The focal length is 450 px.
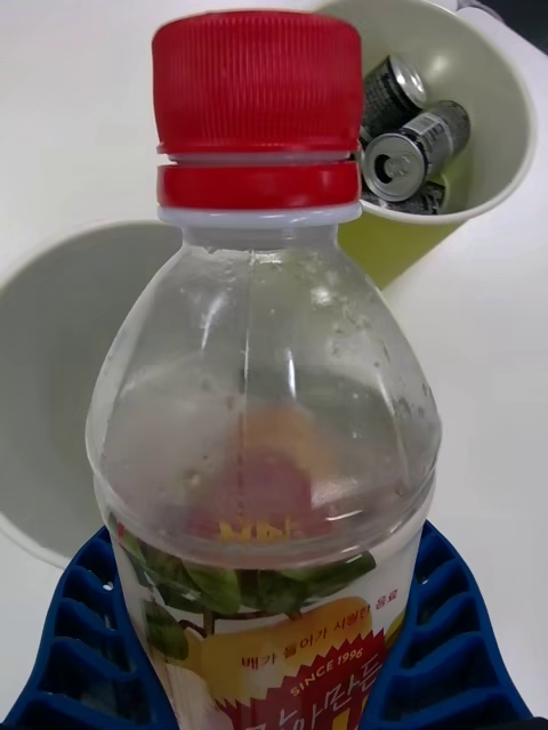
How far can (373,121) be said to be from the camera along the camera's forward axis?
39.5 centimetres

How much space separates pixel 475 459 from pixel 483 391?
0.079 metres

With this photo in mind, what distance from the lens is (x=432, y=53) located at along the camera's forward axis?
0.381 meters

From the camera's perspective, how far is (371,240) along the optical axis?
0.333 m

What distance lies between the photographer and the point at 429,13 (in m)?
0.363

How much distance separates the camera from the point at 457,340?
53.2 centimetres

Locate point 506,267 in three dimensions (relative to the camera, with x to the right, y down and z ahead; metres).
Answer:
(0.298, -0.127, 0.567)

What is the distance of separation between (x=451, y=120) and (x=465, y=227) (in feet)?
0.741

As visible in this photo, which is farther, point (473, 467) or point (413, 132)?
point (473, 467)

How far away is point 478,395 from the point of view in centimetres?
51.7

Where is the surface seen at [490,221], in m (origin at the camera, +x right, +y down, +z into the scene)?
(0.285, -0.191, 0.583)

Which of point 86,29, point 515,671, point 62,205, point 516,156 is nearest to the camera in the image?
point 516,156

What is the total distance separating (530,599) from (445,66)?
20.58 inches

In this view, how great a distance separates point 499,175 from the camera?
1.048ft

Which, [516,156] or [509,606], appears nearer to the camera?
[516,156]

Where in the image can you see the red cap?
(257, 107)

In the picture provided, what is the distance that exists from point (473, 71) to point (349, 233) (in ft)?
0.612

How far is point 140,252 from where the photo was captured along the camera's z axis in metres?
0.296
